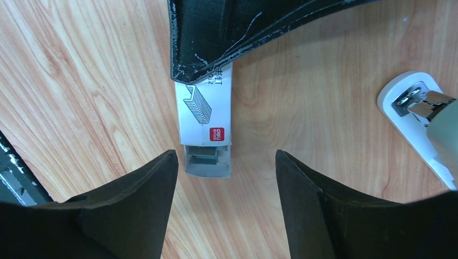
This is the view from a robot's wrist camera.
**Question:** What advance is still needed to bring the fingertips level with the box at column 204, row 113? [mm]
**Answer:** 7

**Question:** What is the separation between the fingertips and the white stapler? [mm]
**Answer:** 114

**Question:** Is the gripper pointing at the box tightly enough, meaning within 14 millimetres?
**Answer:** nope

